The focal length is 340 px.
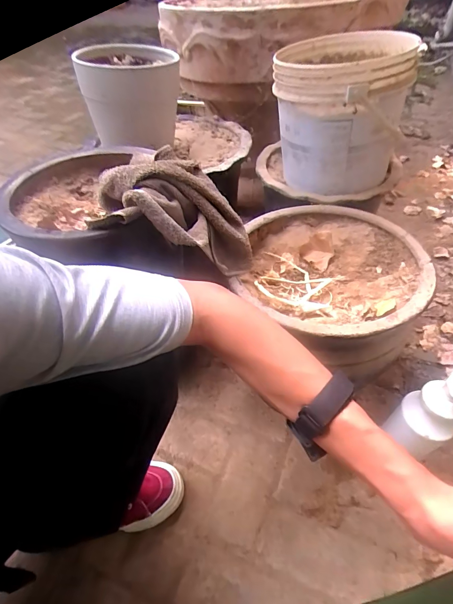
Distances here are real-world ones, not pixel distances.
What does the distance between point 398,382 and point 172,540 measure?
563mm

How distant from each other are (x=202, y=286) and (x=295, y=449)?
1.570 feet

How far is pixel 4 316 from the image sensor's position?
0.198 metres

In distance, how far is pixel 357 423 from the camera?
294 millimetres

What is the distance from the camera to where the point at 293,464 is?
66.9 centimetres

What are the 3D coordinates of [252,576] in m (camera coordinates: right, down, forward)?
(0.042, 0.443, 0.553)

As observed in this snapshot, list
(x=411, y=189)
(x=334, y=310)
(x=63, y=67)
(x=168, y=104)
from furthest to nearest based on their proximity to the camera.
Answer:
(x=63, y=67)
(x=411, y=189)
(x=168, y=104)
(x=334, y=310)

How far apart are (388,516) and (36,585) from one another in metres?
0.597

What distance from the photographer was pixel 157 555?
57.3 centimetres

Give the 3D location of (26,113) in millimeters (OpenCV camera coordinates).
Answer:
(-1143, -1074, 1958)

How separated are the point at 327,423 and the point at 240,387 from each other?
1.652 ft

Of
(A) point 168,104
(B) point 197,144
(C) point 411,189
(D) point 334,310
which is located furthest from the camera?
(C) point 411,189

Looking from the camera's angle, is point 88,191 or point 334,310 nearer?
point 334,310

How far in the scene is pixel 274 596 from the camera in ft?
1.753

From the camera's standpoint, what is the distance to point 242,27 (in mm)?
688

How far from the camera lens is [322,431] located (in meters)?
0.304

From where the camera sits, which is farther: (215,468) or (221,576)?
(215,468)

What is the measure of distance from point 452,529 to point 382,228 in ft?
1.660

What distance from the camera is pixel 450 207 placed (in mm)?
1214

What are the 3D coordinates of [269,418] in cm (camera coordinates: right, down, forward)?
(9.2, 24.9, 73.3)

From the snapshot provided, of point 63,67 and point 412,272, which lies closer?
point 412,272

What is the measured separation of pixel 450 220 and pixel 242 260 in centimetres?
96.4

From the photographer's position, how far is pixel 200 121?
2.905ft
